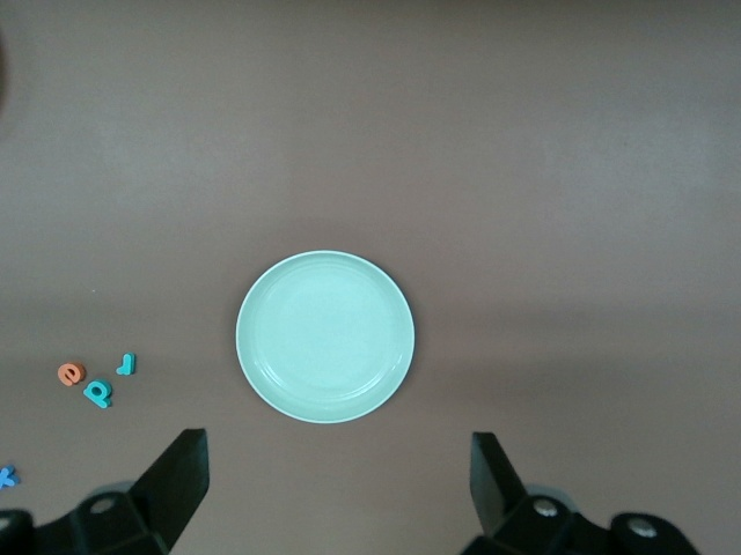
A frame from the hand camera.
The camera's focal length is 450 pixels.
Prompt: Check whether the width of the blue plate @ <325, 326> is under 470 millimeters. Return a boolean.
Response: true

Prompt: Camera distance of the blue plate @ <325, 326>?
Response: 20.4 inches

